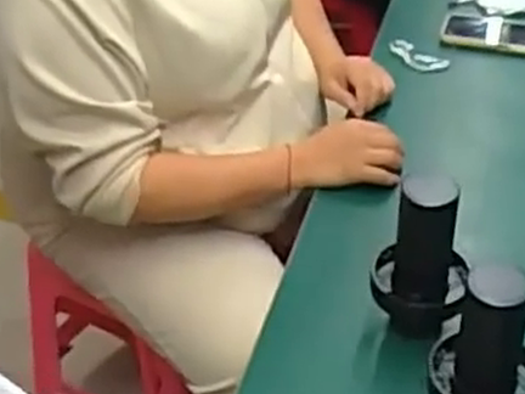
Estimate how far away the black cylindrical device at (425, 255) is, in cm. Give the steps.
Endpoints: (453, 179), (401, 334)
Real size ≈ 16.3 cm
Size in the image = √((453 - 401)² + (334 - 179)²) = 163 px
Focal length ≈ 920 px
Depth = focal length · real size / size in the image = 920 · 16.3 / 163 = 92.0 cm
